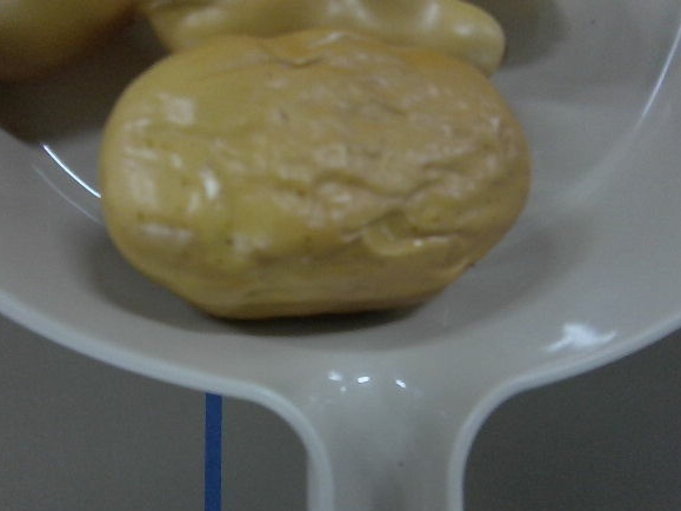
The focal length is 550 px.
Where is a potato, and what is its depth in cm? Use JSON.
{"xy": [315, 171], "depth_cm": 9.8}
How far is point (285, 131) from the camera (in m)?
0.100
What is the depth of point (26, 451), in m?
0.347
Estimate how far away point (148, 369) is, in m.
0.096
